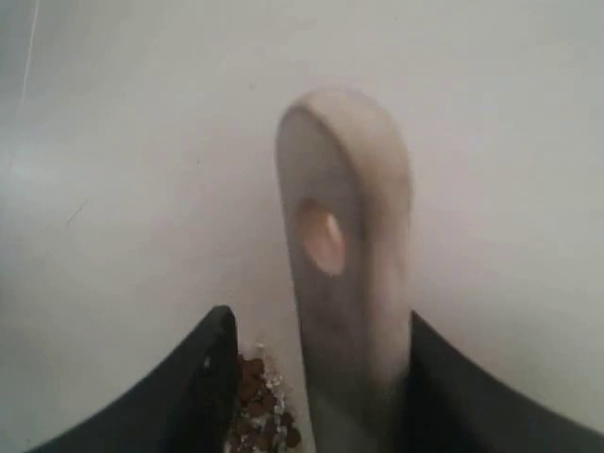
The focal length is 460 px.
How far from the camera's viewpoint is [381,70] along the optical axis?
0.205 meters

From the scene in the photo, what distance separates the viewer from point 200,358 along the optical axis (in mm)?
92

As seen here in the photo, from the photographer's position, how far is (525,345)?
0.148 m

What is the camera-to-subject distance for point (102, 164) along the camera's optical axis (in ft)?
1.503

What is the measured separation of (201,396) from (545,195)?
12.0 centimetres

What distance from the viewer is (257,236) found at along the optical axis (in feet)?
0.845

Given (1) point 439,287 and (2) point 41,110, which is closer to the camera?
(1) point 439,287

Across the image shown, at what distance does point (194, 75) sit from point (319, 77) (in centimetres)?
13.6

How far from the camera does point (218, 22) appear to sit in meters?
0.319

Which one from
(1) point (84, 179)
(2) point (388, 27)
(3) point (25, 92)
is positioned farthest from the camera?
(3) point (25, 92)

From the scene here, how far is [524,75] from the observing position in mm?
158

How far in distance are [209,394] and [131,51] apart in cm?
41.3

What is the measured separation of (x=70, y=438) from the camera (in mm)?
67

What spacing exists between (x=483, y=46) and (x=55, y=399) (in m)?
0.509

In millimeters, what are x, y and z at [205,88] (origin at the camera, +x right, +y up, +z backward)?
(-66, 83, -322)

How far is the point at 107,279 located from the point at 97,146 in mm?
145

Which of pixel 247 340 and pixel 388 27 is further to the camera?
pixel 247 340

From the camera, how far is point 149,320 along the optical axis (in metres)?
0.345

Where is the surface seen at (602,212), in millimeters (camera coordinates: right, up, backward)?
(87, -1, -136)

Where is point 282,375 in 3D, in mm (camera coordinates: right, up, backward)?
(-9, -82, -229)

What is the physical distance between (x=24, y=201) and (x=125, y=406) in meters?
0.714

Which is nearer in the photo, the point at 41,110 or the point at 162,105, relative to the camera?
the point at 162,105

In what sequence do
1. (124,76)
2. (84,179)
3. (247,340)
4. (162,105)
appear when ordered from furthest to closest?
1. (84,179)
2. (124,76)
3. (162,105)
4. (247,340)
